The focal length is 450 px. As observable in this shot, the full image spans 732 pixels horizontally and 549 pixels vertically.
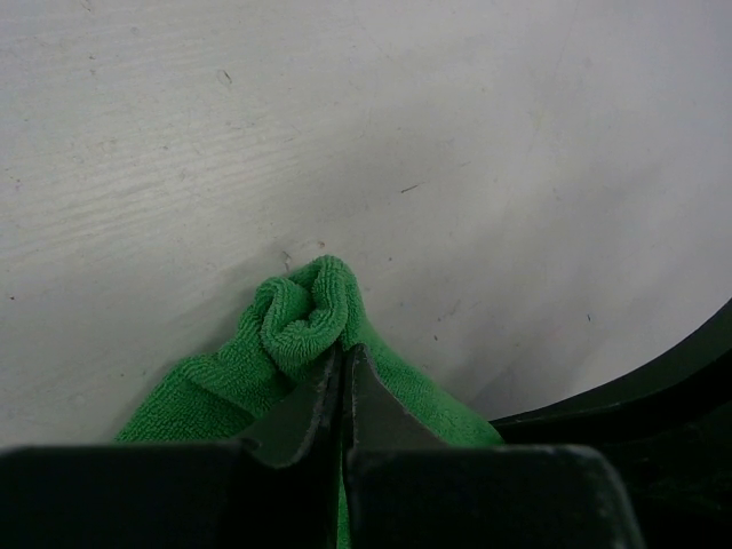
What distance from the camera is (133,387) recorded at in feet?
0.45

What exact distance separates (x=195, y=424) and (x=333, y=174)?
0.10 metres

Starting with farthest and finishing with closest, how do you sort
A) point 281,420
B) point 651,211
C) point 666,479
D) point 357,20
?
1. point 651,211
2. point 357,20
3. point 666,479
4. point 281,420

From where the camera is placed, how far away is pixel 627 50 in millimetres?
275

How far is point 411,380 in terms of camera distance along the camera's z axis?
16.2 centimetres

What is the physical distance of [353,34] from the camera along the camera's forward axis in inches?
6.91

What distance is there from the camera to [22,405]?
123 mm

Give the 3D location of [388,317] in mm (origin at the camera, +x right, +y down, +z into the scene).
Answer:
(6, 16, 185)

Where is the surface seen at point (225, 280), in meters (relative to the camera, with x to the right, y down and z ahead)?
(-0.050, 0.001, 0.151)

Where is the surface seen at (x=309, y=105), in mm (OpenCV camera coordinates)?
(-24, -64, 166)

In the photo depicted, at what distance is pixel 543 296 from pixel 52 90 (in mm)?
222

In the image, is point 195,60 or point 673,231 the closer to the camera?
point 195,60

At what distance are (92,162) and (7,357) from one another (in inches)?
2.33

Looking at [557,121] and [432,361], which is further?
[557,121]

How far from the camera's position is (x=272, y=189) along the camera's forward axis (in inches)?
6.27

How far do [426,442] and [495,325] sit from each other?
0.15 meters

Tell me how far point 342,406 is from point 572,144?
217 mm

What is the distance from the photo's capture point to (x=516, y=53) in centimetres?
22.3

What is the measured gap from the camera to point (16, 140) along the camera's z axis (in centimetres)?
12.2

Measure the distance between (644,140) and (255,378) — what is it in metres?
0.29

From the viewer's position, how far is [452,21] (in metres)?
0.20

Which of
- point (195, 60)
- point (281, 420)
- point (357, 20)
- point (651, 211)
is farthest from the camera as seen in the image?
point (651, 211)

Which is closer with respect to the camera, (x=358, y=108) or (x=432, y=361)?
(x=358, y=108)
